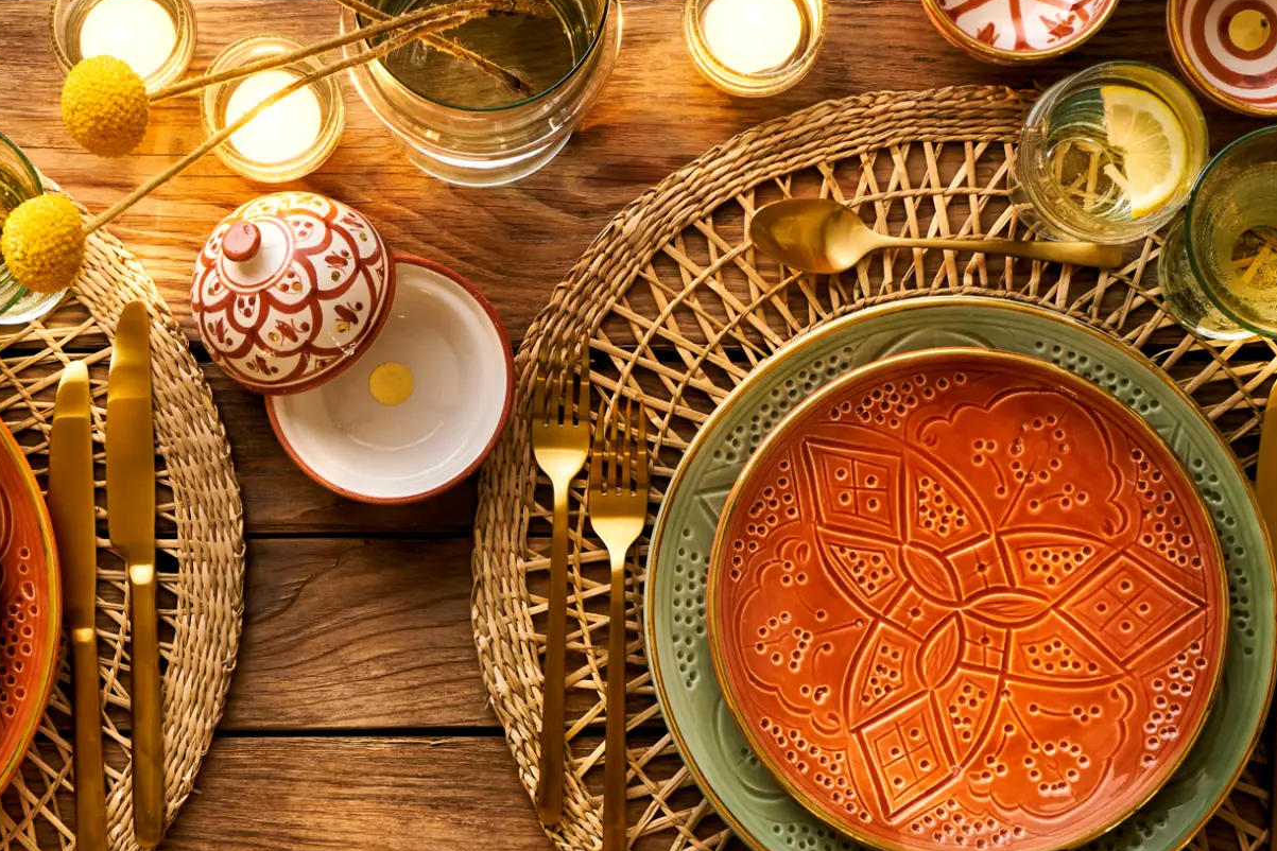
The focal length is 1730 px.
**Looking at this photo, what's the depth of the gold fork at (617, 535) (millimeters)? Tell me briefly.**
720 mm or so.

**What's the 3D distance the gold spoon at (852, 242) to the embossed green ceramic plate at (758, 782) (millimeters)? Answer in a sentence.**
My estimate is 231 mm.

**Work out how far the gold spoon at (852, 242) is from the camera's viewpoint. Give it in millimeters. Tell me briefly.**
Looks like 729 mm.

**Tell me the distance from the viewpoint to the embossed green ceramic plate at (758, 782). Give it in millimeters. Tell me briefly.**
717 mm, roughly.

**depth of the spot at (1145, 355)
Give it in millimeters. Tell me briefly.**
Approximately 726 mm.

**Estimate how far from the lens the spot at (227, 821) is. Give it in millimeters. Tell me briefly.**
Maybe 747 mm.

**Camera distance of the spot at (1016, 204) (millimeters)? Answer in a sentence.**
That's 740 mm.

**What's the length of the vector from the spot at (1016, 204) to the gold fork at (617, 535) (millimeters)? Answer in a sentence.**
They're about 225 mm apart.

